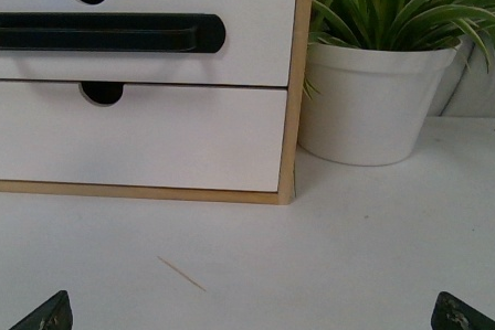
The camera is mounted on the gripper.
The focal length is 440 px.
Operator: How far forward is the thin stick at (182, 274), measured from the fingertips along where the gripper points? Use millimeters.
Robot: about 193 millimeters
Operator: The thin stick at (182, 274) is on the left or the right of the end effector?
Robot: left
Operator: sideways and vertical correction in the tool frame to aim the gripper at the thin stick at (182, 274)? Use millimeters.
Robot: left: 27 millimeters; down: 150 millimeters
